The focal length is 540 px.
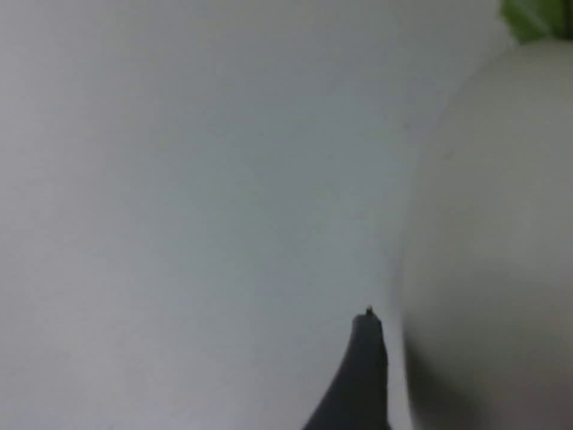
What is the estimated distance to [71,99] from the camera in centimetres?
14.0

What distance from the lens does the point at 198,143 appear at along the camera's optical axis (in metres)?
0.140

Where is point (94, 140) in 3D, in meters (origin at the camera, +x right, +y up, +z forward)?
(-0.049, 0.019, 0.142)

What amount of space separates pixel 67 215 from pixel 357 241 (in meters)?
0.077

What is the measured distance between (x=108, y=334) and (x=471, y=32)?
4.90 inches

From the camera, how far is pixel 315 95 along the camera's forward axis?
0.446 ft

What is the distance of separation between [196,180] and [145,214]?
17 millimetres

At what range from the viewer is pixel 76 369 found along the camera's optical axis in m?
0.158

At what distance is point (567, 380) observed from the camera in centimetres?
9.0

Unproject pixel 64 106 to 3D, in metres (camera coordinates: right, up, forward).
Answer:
(-0.056, 0.027, 0.141)

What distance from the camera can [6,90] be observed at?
0.463 ft

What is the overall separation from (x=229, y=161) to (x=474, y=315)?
0.073m

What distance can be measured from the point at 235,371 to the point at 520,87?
0.345 ft

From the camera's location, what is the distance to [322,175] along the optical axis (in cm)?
14.0

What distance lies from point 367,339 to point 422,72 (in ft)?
0.222

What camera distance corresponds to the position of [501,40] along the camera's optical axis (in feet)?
0.424

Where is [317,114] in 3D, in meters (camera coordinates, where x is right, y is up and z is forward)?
(0.008, 0.025, 0.137)

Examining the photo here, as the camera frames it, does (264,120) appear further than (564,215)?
Yes

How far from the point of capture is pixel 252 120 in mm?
138

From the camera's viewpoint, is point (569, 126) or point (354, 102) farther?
point (354, 102)
